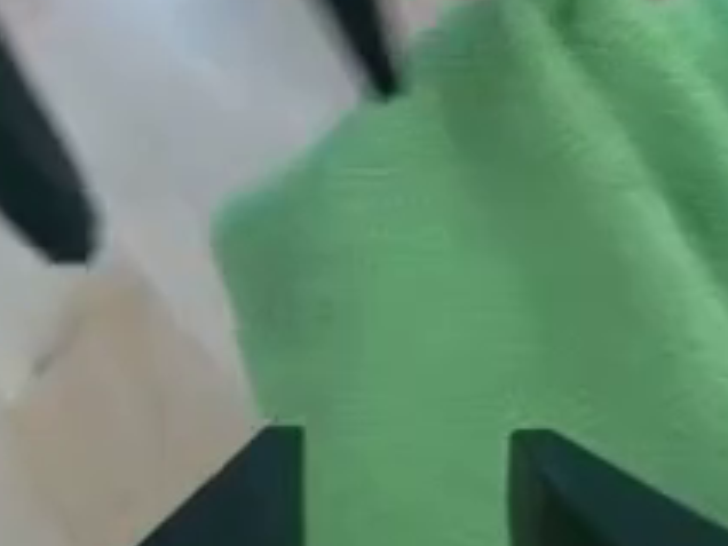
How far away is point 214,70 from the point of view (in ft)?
0.851

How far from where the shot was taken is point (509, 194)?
203 mm

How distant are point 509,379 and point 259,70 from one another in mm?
101

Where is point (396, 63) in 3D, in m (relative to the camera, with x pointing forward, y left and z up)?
(0.134, -0.004, 0.025)

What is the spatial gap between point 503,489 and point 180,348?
0.263ft

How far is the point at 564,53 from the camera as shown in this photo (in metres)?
0.205

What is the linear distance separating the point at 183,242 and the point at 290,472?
15.7cm

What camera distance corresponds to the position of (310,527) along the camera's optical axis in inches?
7.94

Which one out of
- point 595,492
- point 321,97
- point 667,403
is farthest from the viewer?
point 321,97

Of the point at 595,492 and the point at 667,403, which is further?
the point at 667,403

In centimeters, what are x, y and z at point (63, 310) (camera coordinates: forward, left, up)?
(25.3, 6.9, -0.9)

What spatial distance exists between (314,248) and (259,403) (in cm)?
3.2

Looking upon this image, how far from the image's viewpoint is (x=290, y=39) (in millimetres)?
252

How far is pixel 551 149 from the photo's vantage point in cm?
20.0

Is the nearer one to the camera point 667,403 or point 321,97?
point 667,403

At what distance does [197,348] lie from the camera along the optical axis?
23.1cm

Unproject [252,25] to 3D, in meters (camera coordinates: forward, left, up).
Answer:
(0.259, 0.026, 0.057)

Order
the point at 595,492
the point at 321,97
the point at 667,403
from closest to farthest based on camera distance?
the point at 595,492 → the point at 667,403 → the point at 321,97

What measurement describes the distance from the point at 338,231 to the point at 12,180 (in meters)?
0.095

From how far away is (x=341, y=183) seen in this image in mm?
223

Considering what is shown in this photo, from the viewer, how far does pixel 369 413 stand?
20.3 centimetres

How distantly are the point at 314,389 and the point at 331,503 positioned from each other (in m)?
0.022
